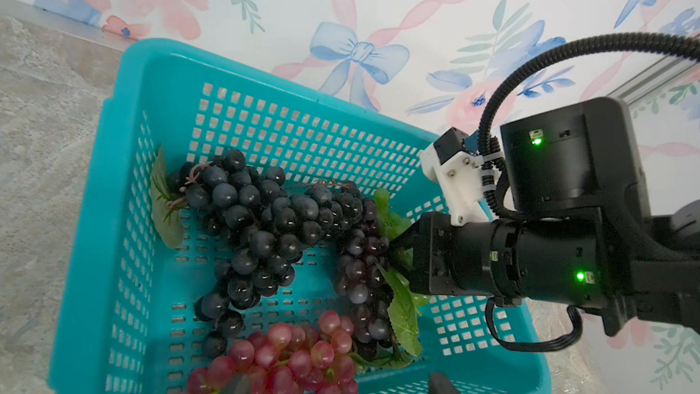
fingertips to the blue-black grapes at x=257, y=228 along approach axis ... 138 millimetres
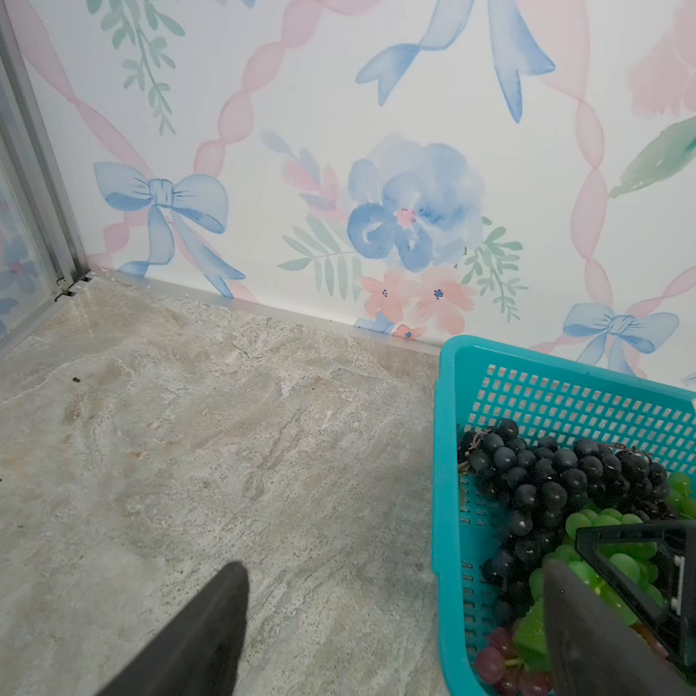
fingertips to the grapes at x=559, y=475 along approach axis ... 179 millimetres
